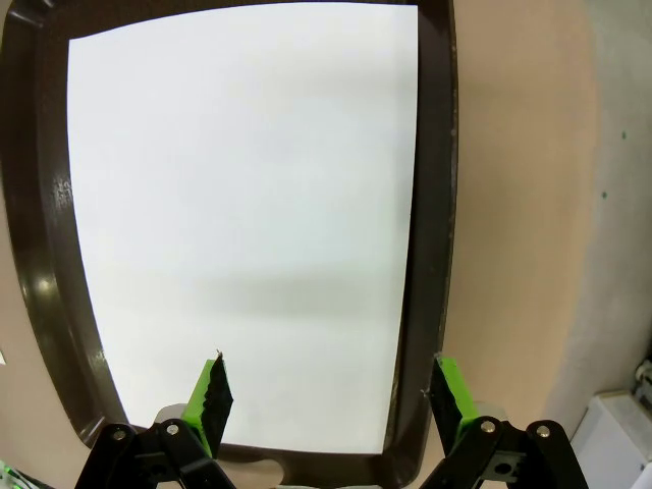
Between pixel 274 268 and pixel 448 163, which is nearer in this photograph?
pixel 448 163

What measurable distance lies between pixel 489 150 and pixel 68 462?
503 mm

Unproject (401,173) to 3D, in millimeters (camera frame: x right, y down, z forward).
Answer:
(38, -43, 185)

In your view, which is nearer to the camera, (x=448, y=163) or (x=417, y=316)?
(x=448, y=163)

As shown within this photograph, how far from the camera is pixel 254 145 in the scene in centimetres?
18.6

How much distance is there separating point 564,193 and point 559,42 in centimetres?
9.3

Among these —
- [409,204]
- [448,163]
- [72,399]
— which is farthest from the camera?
[72,399]

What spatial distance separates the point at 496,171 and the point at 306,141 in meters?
0.107

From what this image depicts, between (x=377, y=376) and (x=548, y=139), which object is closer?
(x=548, y=139)

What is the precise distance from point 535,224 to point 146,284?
243 mm

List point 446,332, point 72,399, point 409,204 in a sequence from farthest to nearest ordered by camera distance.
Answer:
point 72,399
point 446,332
point 409,204

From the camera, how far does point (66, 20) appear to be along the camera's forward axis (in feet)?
0.532

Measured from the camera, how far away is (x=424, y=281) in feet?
0.641

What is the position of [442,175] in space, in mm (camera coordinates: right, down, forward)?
(56, -39, 171)

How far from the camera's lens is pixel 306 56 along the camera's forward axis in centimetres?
17.0

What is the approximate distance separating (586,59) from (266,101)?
0.640 feet

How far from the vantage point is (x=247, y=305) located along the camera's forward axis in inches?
8.41

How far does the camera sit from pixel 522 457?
0.264 feet

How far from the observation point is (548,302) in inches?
8.07

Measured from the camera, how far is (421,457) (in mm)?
215

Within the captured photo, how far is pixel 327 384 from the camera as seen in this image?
0.748 feet

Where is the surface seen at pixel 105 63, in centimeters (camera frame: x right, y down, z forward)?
(-13.5, -11.7, 17.2)

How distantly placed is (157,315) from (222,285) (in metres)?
0.054
